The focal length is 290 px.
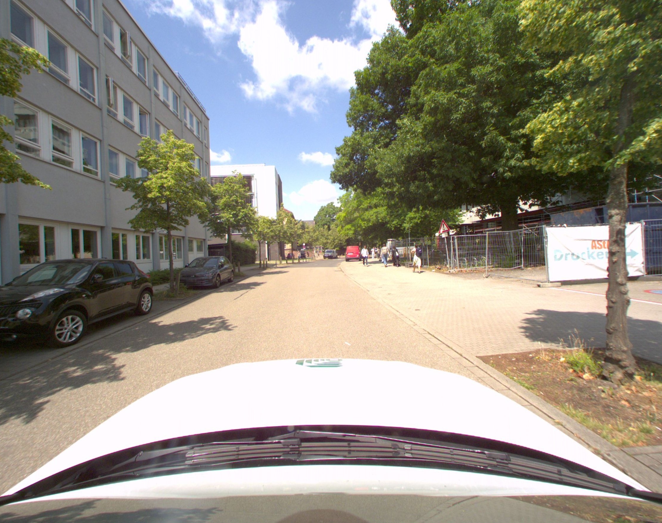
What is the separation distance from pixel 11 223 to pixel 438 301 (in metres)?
14.0

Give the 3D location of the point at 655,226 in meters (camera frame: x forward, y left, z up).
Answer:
(10.78, -11.40, 1.26)

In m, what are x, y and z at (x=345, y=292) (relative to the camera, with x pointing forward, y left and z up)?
(10.41, -0.47, -1.10)

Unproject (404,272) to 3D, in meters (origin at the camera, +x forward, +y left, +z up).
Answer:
(16.83, -4.18, -0.63)

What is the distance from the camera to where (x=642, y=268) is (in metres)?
10.2

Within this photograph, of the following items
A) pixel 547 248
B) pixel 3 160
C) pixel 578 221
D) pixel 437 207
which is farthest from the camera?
pixel 437 207

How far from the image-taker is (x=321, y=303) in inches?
327

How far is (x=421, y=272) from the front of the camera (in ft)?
53.9

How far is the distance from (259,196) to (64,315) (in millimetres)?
49089

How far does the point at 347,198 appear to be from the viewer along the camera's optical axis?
43.8 metres

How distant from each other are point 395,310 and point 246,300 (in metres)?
4.69

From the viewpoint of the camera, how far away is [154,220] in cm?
1038

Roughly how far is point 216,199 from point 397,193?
1228cm

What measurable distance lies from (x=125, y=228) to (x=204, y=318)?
12.4 meters

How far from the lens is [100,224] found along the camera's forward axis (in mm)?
13399

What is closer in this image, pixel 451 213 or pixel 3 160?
pixel 3 160

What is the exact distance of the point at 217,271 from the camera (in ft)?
43.3

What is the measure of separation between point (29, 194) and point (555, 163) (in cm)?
1508

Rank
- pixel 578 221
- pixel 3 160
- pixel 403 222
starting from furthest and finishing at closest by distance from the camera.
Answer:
pixel 403 222 → pixel 578 221 → pixel 3 160

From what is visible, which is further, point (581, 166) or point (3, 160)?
point (3, 160)

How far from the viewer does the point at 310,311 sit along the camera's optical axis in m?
7.29

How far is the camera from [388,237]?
44.4m
